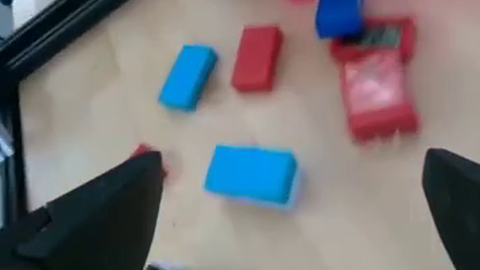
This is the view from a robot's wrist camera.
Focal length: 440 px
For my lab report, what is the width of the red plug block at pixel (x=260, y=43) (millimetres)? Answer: Somewhere near 36 mm.
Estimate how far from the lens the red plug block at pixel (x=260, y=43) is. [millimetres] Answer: 380 mm, roughly.
